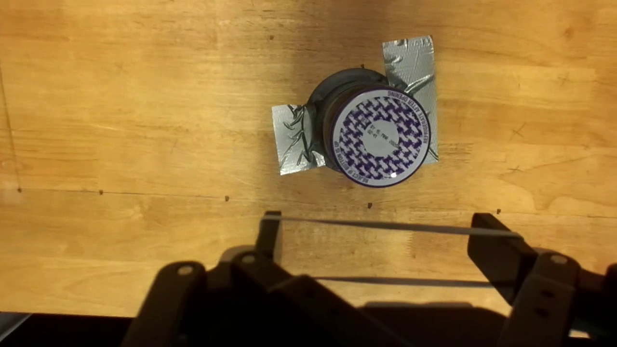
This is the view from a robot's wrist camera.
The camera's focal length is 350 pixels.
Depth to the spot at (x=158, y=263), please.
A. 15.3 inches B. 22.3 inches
A
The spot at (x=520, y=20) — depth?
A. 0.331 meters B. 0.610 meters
A
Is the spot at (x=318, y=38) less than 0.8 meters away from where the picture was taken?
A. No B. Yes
B
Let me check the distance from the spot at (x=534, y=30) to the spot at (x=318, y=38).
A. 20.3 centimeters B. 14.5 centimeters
A
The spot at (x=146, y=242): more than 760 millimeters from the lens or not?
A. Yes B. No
B
